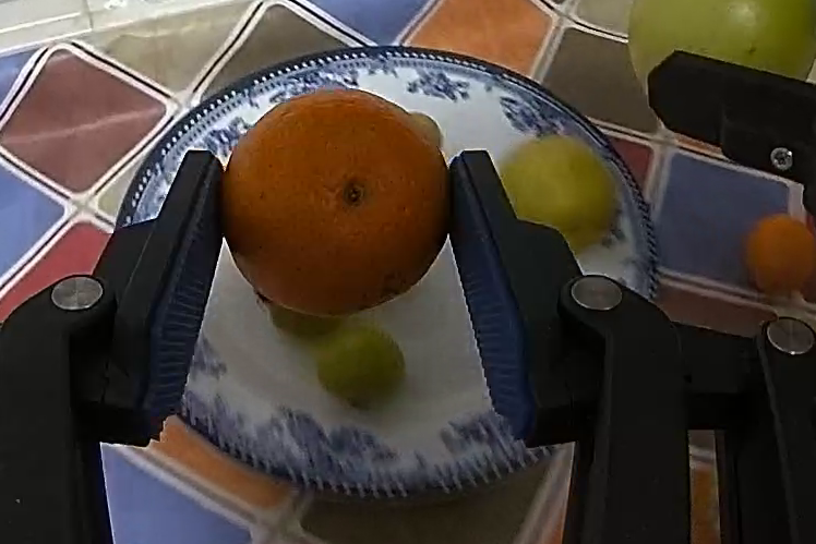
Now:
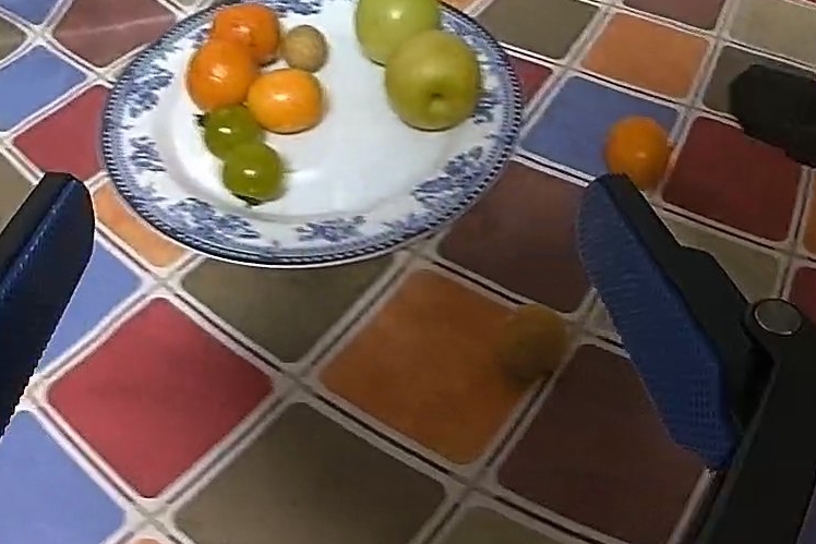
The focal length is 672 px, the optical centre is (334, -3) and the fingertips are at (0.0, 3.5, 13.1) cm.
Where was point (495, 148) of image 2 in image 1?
[639, 278]
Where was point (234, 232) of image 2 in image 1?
[355, 455]
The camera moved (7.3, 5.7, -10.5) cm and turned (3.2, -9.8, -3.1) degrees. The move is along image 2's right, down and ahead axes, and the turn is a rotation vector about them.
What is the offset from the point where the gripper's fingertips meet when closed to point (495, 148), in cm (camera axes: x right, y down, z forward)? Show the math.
Match in image 1: (639, 278)
Lens distortion: too large to triangulate
Depth by eye ≈ 30.0 cm
Right of the camera ≈ 7.5 cm
Down from the camera ≈ 7.0 cm
From the fingertips = (right, down, depth) − fingertips = (7.5, 7.0, 30.0) − (0.0, 3.5, 13.1) = (7.5, 3.5, 16.9) cm
Would closing now pinch that exact spot? no
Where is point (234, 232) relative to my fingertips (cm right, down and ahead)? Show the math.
Match in image 1: (355, 455)
Lens distortion: too large to triangulate
Depth by eye ≈ 27.4 cm
Right of the camera ≈ -4.3 cm
Down from the camera ≈ 10.1 cm
From the fingertips = (right, down, depth) − fingertips = (-4.3, 10.1, 27.4) − (0.0, 3.5, 13.1) = (-4.3, 6.6, 14.3) cm
Would closing now pinch that exact spot? no
